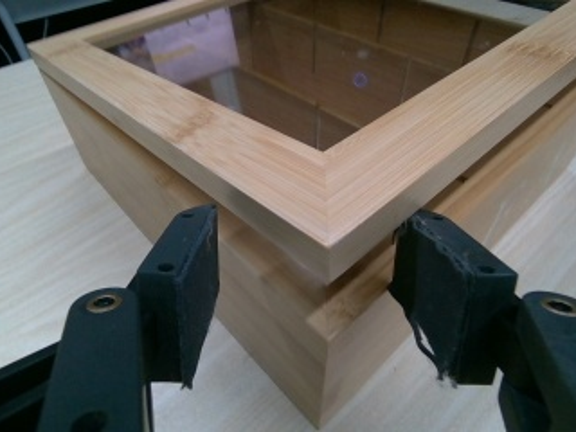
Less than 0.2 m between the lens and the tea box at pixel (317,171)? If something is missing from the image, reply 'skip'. Yes.
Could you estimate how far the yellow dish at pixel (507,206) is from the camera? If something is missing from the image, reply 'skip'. skip
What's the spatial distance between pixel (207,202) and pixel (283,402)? Best guess: 0.091 m.
